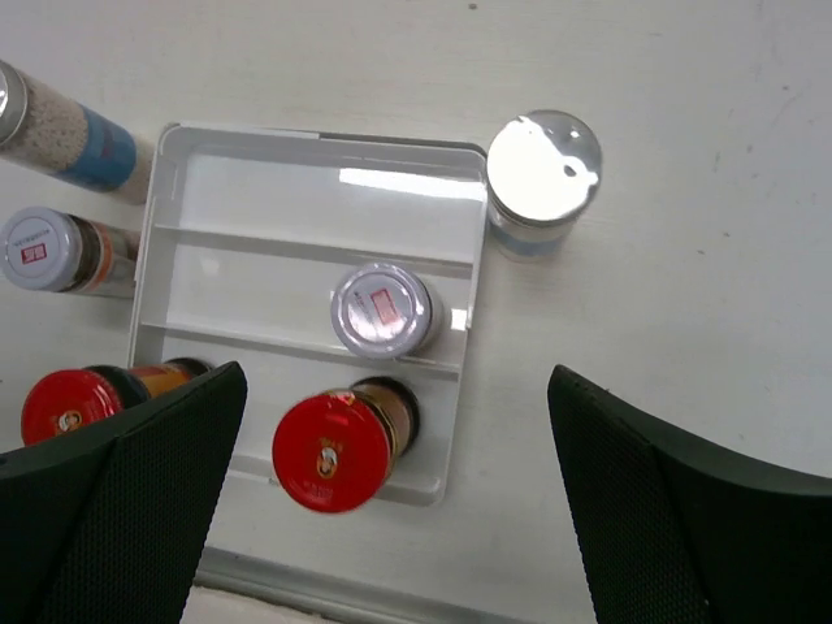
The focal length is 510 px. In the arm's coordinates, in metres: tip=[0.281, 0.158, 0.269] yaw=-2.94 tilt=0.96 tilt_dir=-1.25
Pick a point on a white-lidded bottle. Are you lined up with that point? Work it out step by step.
White-lidded bottle: pixel (56, 252)
Going straight down, the gripper lands at: (466, 360)
Error right in the image ≈ -0.284 m
Error up in the image ≈ 0.075 m
Image right, in the arm's axes = (cos(yaw), sin(yaw)) = (cos(-2.94), sin(-2.94)) = (-0.980, -0.200)
Image up, in the arm's axes = (-sin(yaw), cos(yaw)) = (0.200, -0.980)
Move = error right × image right + error up × image up = -0.284 × (-0.980, -0.200) + 0.075 × (0.200, -0.980) = (0.293, -0.017) m
Target = tip + move = (0.281, 0.158) + (0.293, -0.017) = (0.574, 0.141) m
Length of the move = √(0.293² + (-0.017)²) = 0.293 m
Lined up (within 0.02 m)? 0.293 ≥ 0.02, so no
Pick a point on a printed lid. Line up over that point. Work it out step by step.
Printed lid: pixel (68, 399)
Going straight down, the gripper lands at: (466, 360)
Error right in the image ≈ -0.226 m
Error up in the image ≈ -0.023 m
Image right, in the arm's axes = (cos(yaw), sin(yaw)) = (cos(-2.94), sin(-2.94)) = (-0.980, -0.200)
Image up, in the arm's axes = (-sin(yaw), cos(yaw)) = (0.200, -0.980)
Move = error right × image right + error up × image up = -0.226 × (-0.980, -0.200) + (-0.023) × (0.200, -0.980) = (0.217, 0.068) m
Target = tip + move = (0.281, 0.158) + (0.217, 0.068) = (0.498, 0.226) m
Length of the move = √(0.217² + 0.068²) = 0.227 m
Lined up to begin with (within 0.02 m)? 0.227 ≥ 0.02, so no
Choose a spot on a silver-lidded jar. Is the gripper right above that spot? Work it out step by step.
Silver-lidded jar: pixel (544, 156)
Going straight down, the gripper lands at: (466, 360)
Error right in the image ≈ 0.051 m
Error up in the image ≈ 0.105 m
Image right, in the arm's axes = (cos(yaw), sin(yaw)) = (cos(-2.94), sin(-2.94)) = (-0.980, -0.200)
Image up, in the arm's axes = (-sin(yaw), cos(yaw)) = (0.200, -0.980)
Move = error right × image right + error up × image up = 0.051 × (-0.980, -0.200) + 0.105 × (0.200, -0.980) = (-0.029, -0.113) m
Target = tip + move = (0.281, 0.158) + (-0.029, -0.113) = (0.252, 0.045) m
Length of the move = √((-0.029)² + (-0.113)²) = 0.117 m
Lined up (within 0.02 m)? 0.117 ≥ 0.02, so no
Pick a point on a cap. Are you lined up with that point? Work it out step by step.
Cap: pixel (330, 447)
Going straight down, the gripper lands at: (466, 360)
Error right in the image ≈ -0.061 m
Error up in the image ≈ -0.046 m
Image right, in the arm's axes = (cos(yaw), sin(yaw)) = (cos(-2.94), sin(-2.94)) = (-0.980, -0.200)
Image up, in the arm's axes = (-sin(yaw), cos(yaw)) = (0.200, -0.980)
Move = error right × image right + error up × image up = -0.061 × (-0.980, -0.200) + (-0.046) × (0.200, -0.980) = (0.051, 0.057) m
Target = tip + move = (0.281, 0.158) + (0.051, 0.057) = (0.332, 0.215) m
Length of the move = √(0.051² + 0.057²) = 0.076 m
Lined up (within 0.02 m)? 0.076 ≥ 0.02, so no
